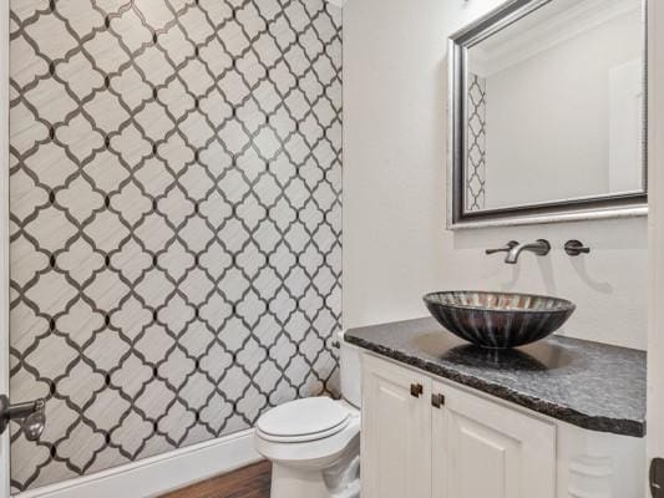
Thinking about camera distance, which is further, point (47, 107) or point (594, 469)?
point (47, 107)

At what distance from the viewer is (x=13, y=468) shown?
4.80 ft

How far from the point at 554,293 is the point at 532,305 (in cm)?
11

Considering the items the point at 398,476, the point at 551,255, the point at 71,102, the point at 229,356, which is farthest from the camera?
the point at 229,356

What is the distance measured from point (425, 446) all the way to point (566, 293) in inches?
28.0

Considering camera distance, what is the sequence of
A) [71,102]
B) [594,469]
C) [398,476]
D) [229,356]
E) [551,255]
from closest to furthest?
[594,469], [398,476], [551,255], [71,102], [229,356]

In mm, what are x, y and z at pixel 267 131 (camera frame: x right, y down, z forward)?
(-368, -666, 2100)

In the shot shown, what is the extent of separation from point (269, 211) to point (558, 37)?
1.48 meters

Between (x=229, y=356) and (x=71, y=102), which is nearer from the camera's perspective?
(x=71, y=102)

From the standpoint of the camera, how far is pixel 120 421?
1683 millimetres

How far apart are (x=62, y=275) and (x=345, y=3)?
224 cm

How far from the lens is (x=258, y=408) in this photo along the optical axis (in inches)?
81.2

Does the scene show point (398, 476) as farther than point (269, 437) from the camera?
No

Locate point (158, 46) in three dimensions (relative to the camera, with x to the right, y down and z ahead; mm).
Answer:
(-834, -975, 1775)

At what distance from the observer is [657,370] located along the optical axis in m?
0.39

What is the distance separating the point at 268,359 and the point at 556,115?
1.76 meters

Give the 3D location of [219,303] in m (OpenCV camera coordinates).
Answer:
(-0.59, 0.28, 1.94)

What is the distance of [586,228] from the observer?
4.05 feet

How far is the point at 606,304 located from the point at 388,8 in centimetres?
177

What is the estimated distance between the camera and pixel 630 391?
0.81 m

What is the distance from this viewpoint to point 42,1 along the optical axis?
1520 millimetres

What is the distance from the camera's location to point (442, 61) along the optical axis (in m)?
1.69

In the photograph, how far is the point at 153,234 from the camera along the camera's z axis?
5.81 ft
